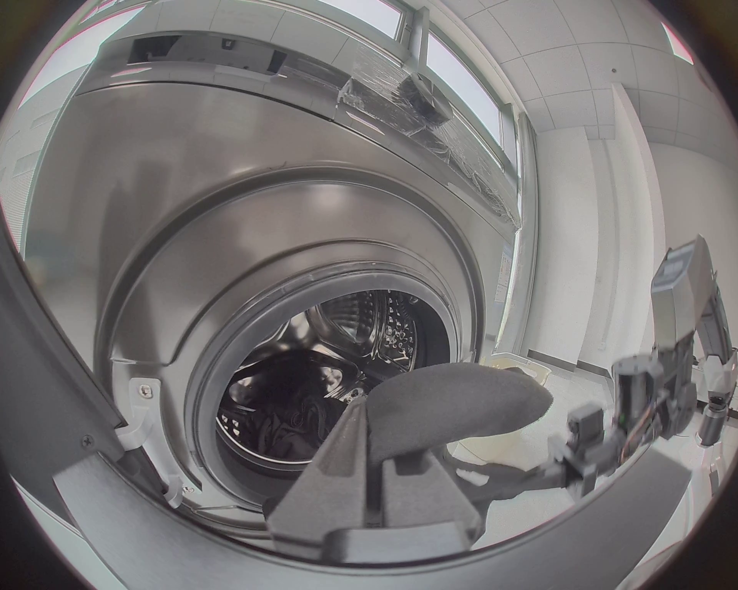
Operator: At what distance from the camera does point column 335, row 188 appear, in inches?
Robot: 5.1
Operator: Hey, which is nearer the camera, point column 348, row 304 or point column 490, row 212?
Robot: point column 490, row 212
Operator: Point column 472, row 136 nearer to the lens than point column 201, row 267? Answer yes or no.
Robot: no
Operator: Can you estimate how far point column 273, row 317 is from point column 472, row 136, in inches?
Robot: 12.8
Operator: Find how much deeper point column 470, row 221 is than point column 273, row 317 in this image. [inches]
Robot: 3.9
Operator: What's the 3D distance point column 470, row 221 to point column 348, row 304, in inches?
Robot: 14.1
